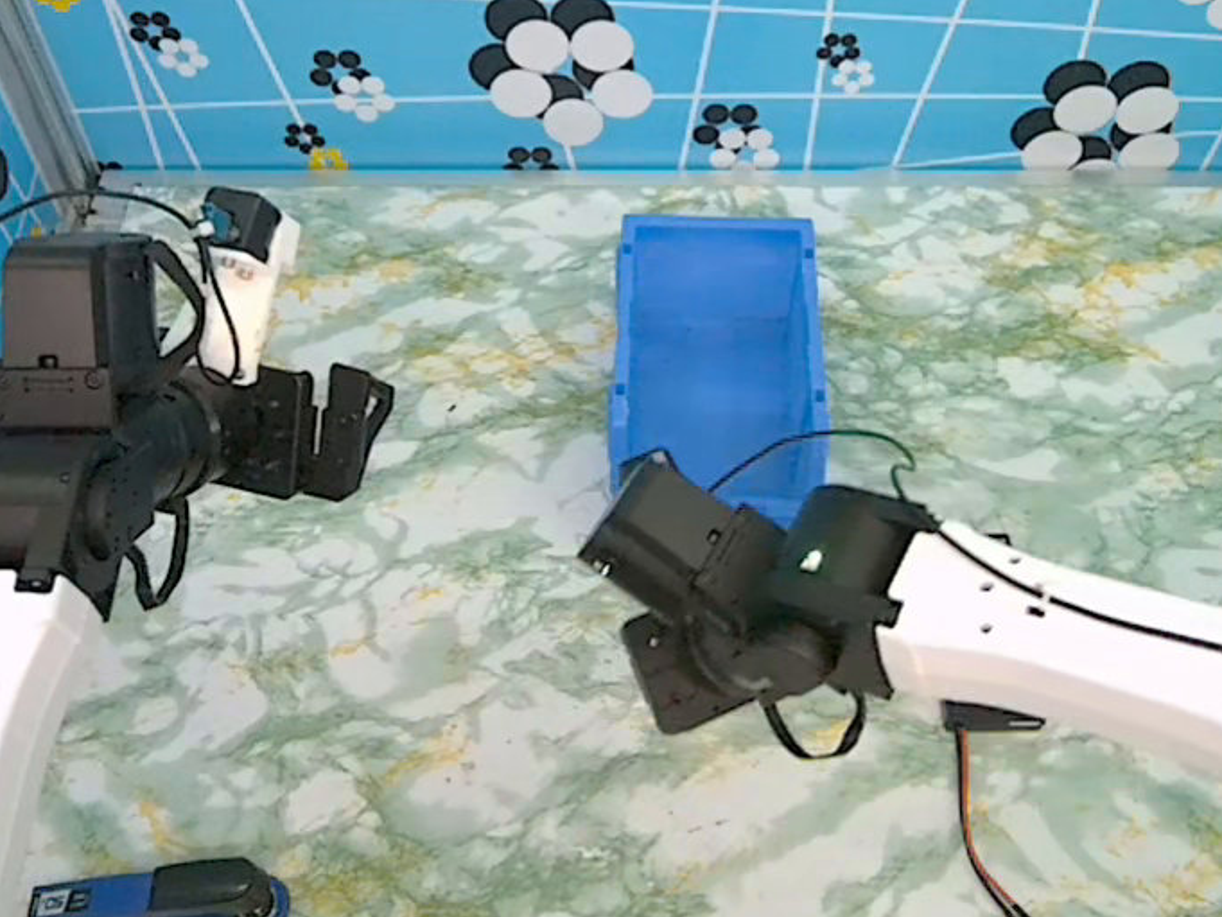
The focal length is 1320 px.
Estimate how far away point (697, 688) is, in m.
0.714
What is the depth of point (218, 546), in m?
0.994
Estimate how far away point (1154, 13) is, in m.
1.122
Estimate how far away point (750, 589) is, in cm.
60.9
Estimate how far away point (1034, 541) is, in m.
0.992
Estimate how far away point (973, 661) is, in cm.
53.2
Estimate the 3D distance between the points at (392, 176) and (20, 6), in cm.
34.1
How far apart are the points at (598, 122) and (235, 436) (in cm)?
65.2
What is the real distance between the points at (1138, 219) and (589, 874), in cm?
74.2
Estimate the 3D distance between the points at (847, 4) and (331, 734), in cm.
70.8
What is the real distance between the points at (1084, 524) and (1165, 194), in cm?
38.2
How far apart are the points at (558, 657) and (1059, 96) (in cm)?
67.5
